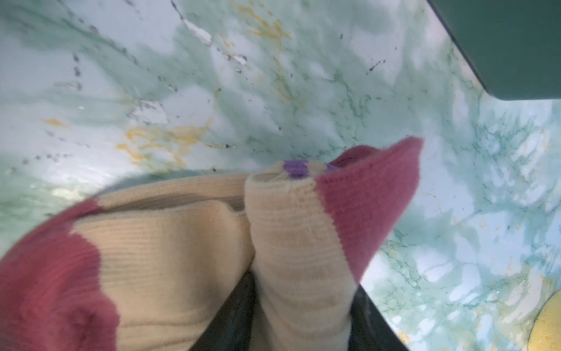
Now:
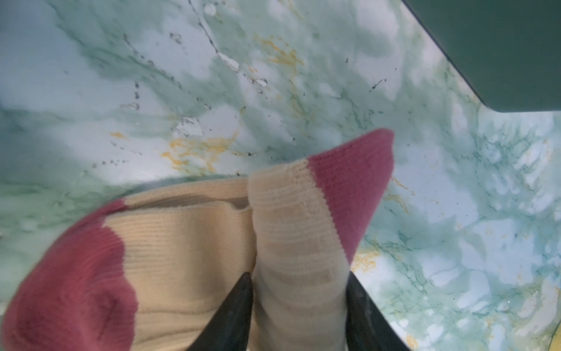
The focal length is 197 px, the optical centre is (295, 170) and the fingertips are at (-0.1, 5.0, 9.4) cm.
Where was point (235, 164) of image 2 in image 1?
[210, 158]
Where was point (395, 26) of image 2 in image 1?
out of view
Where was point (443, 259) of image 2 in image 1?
[438, 254]
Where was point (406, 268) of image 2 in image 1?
[400, 265]
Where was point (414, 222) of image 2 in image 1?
[410, 217]
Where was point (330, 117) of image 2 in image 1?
[321, 103]
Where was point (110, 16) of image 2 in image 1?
out of view
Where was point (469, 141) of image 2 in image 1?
[469, 131]
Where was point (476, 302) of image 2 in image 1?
[467, 294]
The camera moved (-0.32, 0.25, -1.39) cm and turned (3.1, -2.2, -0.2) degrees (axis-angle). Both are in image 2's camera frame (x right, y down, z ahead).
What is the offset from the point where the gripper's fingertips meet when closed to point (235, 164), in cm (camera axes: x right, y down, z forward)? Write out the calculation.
In image 1: (210, 158)
Lens distortion: small
Without the rotation = (210, 158) rotated by (-3.1, 2.2, 0.2) degrees = (219, 169)
Disparity in x = 219 − 235 = -16 px
Pixels from centre = 219 − 295 = -76 px
Depth = (focal length × move right − pixels from centre × move ahead) / disparity = (197 × (-0.32) − (-76) × (-1.39)) / (-16) = (-63.04 − 105.64) / (-16) = -168.68 / (-16) = 10.5 cm
Right of the camera = (x − centre x) × depth / focal length = (235 − 295) × 10.5 / 197 = -3.2 cm
Down from the camera = (y − centre y) × depth / focal length = (164 − 170) × 10.5 / 197 = -0.3 cm
Offset = (right, down, depth) − fingertips = (-3.2, -0.3, 10.5) − (-0.1, 5.0, 9.4) = (-3.1, -5.3, 1.1) cm
Between the fingers? no
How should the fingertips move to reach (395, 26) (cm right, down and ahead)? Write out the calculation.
In image 1: out of view, so can't triangulate
Depth ≈ 12.3 cm
Right of the camera ≈ 6.2 cm
Down from the camera ≈ -8.5 cm
Offset = (right, down, depth) − fingertips = (6.2, -8.5, 12.3) − (-0.1, 5.0, 9.4) = (6.3, -13.5, 2.9) cm
Between the fingers? no
